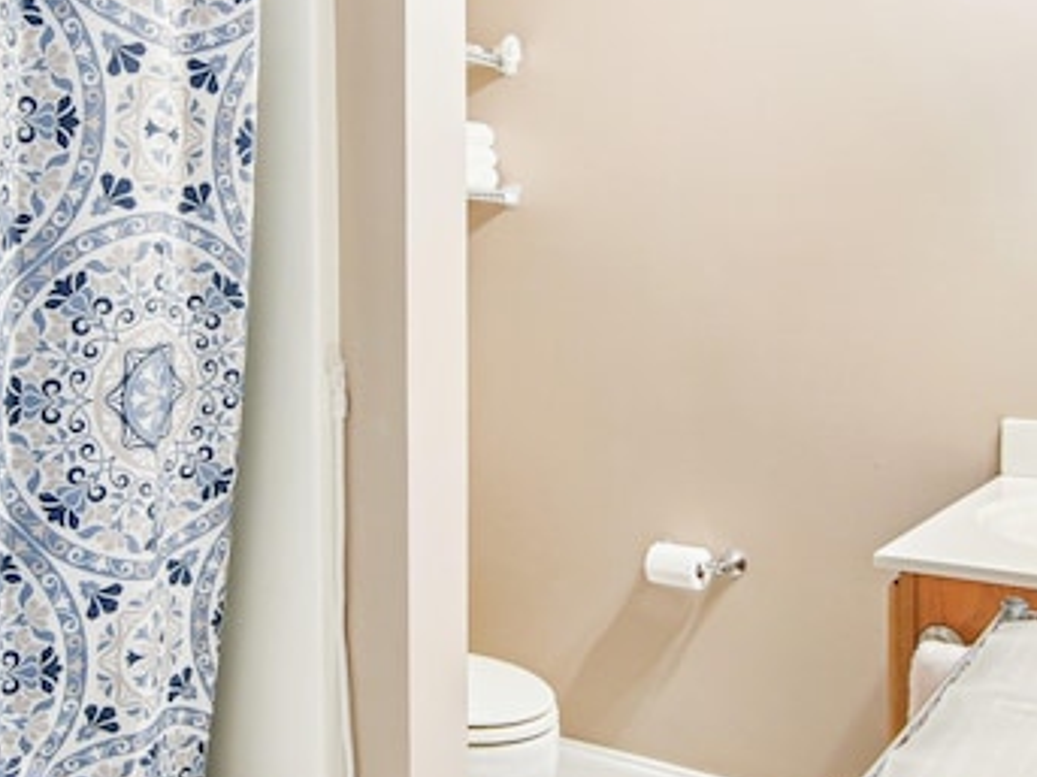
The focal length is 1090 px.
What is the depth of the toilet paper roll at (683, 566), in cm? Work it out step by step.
Opposite edges: (643, 561), (715, 572)
Actual span ≈ 16.3 cm
Span in pixels = sqrt((715 - 643)^2 + (572 - 561)^2) = 73 px
Distance from the camera = focal length * actual span / span in pixels = 1090 * 16.3 / 73 = 243.4 cm
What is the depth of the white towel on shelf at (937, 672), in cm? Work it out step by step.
Opposite edges: (968, 646), (907, 716)
Actual span ≈ 13.1 cm
Span in pixels = sqrt((968 - 907)^2 + (716 - 646)^2) = 93 px
Distance from the camera = focal length * actual span / span in pixels = 1090 * 13.1 / 93 = 153.5 cm
